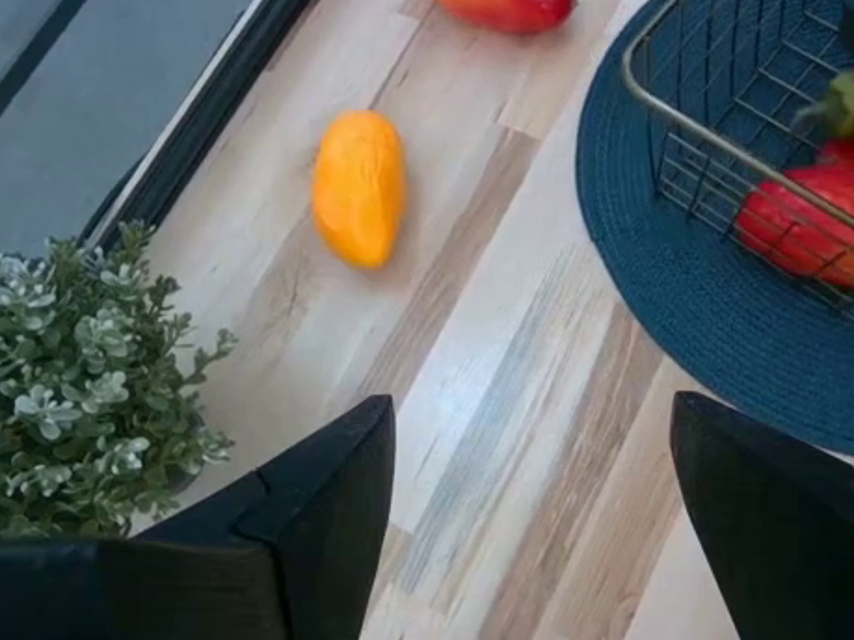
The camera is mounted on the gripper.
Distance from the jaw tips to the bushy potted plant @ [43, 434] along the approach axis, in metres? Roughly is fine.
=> about 0.09 metres
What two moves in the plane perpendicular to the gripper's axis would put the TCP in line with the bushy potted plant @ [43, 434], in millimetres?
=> 167 millimetres left, then 58 millimetres down
